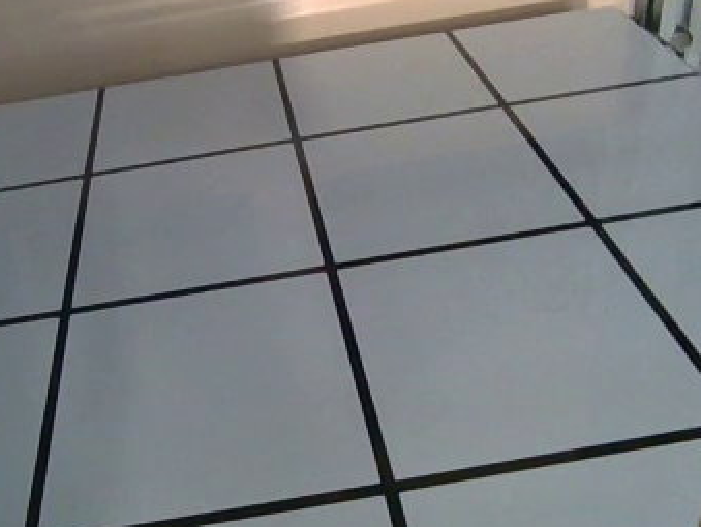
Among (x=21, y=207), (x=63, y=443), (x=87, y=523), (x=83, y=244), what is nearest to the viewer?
(x=87, y=523)

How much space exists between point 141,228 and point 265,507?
152mm

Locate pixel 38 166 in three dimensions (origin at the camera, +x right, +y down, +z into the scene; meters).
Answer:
(-0.153, -0.048, 0.387)

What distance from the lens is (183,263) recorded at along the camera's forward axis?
31.5 cm

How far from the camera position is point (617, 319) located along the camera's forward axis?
0.907ft

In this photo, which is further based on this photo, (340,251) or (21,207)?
(21,207)

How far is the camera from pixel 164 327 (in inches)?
11.31

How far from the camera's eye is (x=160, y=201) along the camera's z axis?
352mm

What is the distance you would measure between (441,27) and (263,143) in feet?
0.593

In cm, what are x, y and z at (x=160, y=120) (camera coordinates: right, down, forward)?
(-9.9, -7.4, 41.4)

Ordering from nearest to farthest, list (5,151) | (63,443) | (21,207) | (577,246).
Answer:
(63,443) → (577,246) → (21,207) → (5,151)

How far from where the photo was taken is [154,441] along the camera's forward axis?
0.246 metres

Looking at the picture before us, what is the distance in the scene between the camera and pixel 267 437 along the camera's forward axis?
0.245m

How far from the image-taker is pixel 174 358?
274 millimetres

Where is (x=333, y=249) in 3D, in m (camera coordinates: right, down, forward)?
(-0.007, -0.006, 0.316)

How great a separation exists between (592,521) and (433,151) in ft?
0.631

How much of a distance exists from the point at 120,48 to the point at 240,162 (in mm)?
155

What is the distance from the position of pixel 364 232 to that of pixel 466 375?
0.278ft

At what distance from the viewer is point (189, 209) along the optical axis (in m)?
0.346

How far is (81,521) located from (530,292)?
0.164 metres

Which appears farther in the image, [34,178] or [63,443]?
[34,178]

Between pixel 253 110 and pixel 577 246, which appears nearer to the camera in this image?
pixel 577 246

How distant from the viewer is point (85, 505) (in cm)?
22.9
